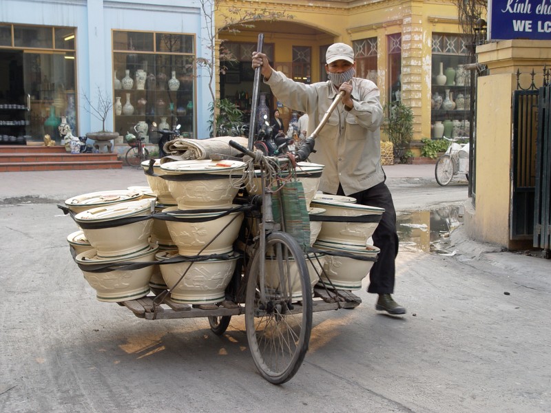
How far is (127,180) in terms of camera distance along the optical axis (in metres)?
16.2

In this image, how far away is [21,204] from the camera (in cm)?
1237

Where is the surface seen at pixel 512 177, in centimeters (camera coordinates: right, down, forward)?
(252, -31, 764)

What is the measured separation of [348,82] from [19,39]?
670 inches

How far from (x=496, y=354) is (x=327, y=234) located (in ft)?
4.41

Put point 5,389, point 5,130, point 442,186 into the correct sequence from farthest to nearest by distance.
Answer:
point 5,130
point 442,186
point 5,389

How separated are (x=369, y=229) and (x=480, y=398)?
1329mm

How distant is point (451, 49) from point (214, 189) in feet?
68.6

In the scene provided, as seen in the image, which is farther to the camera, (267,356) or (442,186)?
(442,186)

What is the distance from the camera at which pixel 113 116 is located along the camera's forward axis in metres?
20.9

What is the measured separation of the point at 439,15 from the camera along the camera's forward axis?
22.9m

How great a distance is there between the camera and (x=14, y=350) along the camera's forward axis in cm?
471

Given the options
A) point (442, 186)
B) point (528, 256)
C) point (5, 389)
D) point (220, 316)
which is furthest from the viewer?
point (442, 186)

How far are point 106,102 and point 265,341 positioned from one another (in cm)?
1733

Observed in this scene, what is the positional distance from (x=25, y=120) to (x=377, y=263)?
1723cm

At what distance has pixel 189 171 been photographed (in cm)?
423

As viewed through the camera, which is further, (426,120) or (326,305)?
(426,120)

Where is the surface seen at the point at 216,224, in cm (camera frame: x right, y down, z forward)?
(-36, 11, 436)

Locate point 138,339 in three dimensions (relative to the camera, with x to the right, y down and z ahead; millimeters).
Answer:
(-948, 924, 4977)

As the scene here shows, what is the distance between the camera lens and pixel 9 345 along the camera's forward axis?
480 centimetres

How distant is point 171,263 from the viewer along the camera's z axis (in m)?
4.39

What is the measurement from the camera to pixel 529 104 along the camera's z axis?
7578mm
